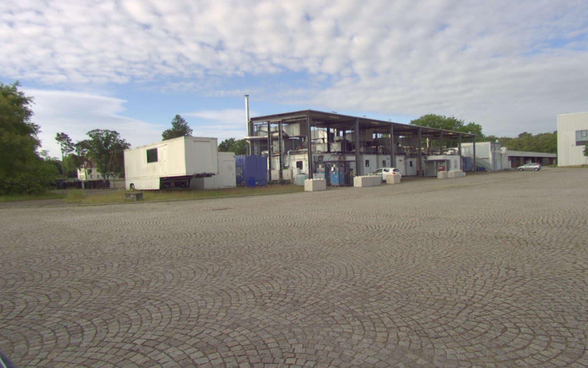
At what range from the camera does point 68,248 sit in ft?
25.7

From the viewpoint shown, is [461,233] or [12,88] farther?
[12,88]

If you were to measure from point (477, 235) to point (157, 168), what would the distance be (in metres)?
23.1

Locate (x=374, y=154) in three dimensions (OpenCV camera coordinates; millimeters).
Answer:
(10337, -3672, 47187)

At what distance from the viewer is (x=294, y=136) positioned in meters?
36.3

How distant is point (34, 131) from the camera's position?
1540 inches

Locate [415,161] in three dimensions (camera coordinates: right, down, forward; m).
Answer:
(17.94, -3.28, 54.51)

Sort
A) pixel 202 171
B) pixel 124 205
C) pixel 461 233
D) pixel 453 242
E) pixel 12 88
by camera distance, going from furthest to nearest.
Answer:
pixel 12 88 > pixel 202 171 > pixel 124 205 > pixel 461 233 > pixel 453 242

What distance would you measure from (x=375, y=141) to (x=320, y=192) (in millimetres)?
25918

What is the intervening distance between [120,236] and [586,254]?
9576mm

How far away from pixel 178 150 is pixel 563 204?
20.4m

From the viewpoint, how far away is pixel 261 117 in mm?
38226

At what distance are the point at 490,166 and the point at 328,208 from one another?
71.0m

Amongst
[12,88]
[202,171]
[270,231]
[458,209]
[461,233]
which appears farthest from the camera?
[12,88]

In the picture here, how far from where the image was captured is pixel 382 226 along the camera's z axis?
919cm

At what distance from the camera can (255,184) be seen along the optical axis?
31766mm

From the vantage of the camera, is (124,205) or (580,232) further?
(124,205)

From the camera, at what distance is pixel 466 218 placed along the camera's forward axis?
9.69 m

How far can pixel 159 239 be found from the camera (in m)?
8.80

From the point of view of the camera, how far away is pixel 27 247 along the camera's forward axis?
8.22 m

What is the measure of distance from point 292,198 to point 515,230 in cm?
1412

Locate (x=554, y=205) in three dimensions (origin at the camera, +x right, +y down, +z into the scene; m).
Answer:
(7.86, 0.64, 11.15)

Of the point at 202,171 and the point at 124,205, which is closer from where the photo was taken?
the point at 124,205
